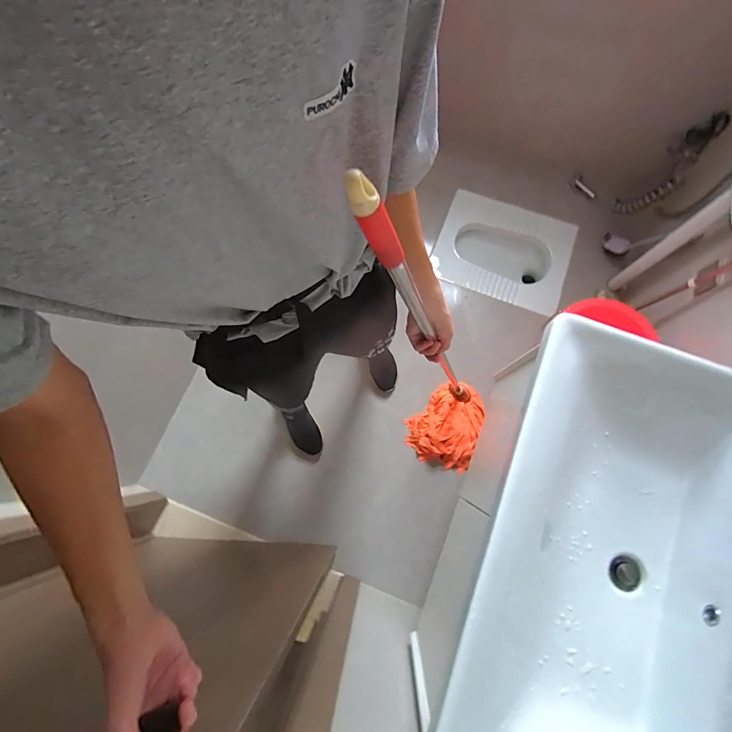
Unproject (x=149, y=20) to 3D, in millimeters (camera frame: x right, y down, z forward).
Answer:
(-99, -159, 173)

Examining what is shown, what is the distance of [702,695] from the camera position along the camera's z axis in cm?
60.8

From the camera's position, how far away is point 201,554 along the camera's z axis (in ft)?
3.979

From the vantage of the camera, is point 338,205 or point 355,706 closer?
point 338,205

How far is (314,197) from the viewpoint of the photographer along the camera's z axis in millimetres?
329

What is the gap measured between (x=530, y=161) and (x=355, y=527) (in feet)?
6.129

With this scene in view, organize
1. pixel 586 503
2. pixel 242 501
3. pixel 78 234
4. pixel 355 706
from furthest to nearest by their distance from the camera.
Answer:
pixel 242 501 > pixel 355 706 > pixel 586 503 > pixel 78 234

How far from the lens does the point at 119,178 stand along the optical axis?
0.223 meters

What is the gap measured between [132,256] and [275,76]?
15.4 centimetres

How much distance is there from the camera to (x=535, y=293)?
1.681 metres

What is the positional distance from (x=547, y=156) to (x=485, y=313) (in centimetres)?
92.5

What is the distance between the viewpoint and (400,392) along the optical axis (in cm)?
152.2

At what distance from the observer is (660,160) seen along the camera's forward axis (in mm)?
1424

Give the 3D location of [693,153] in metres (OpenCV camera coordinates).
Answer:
(1.256, -0.818, 1.360)

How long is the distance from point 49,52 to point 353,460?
4.753 feet

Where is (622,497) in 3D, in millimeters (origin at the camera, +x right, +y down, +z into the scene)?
(496, 250, 732)

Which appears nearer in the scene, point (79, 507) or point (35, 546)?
point (79, 507)

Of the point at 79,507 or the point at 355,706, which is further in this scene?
the point at 355,706

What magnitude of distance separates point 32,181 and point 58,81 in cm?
5.6

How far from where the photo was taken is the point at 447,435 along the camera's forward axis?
1400 mm

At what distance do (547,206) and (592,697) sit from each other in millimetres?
1790

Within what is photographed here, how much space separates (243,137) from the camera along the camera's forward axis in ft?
0.796

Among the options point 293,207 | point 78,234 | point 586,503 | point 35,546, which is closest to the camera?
point 78,234
